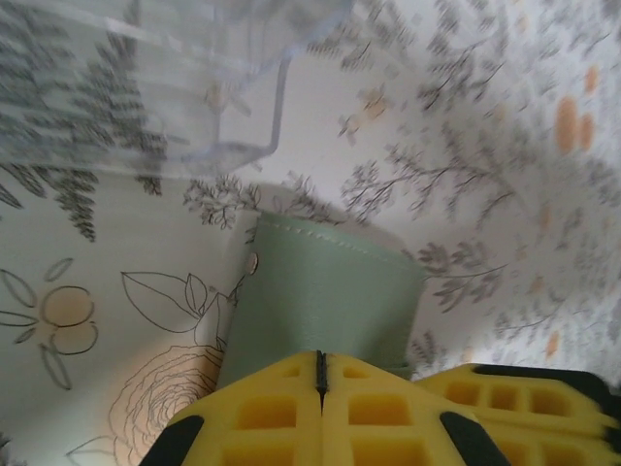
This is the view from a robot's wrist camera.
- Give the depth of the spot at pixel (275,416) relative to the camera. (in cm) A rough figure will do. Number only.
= 7
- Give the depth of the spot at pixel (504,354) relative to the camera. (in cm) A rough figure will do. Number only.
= 24
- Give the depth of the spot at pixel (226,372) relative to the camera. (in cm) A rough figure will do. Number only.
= 11
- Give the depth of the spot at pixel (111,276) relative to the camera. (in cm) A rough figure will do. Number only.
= 9
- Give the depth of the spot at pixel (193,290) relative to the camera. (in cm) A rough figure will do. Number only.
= 11
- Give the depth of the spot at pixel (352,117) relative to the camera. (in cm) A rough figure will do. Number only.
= 14
